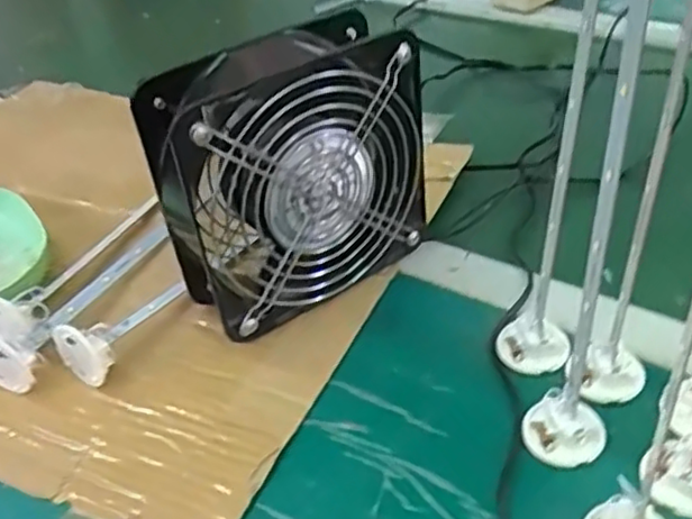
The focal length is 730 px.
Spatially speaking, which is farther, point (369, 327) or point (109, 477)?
point (369, 327)

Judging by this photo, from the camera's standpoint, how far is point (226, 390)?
1.319ft

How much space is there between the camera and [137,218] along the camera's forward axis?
0.540m

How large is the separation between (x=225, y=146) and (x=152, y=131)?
0.051 m

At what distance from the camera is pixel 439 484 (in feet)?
1.133

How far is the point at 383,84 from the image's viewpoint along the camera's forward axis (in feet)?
1.287

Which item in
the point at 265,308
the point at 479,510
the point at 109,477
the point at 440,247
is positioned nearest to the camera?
the point at 479,510

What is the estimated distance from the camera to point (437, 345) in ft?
1.365

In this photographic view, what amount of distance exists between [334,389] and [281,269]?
0.238 feet

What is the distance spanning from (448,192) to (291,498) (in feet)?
0.891

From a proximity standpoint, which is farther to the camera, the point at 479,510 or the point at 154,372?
the point at 154,372

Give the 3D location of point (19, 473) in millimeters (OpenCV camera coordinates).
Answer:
(-170, 112, 383)

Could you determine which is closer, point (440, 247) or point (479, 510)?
point (479, 510)

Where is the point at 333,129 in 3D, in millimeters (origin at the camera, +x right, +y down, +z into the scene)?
(-7, -69, 391)

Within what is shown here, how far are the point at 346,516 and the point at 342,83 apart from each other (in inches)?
8.40

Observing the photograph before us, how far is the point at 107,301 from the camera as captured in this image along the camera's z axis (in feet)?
1.548

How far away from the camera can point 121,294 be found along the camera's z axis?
480 mm

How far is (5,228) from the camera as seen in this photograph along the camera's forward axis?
532 millimetres

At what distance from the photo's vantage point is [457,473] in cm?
34.9

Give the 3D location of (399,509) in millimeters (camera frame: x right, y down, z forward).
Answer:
(25, 116, 338)

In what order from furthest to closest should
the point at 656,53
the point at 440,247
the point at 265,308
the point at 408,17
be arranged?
1. the point at 408,17
2. the point at 656,53
3. the point at 440,247
4. the point at 265,308

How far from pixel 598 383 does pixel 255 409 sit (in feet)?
0.588

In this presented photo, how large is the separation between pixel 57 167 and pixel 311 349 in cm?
35.0
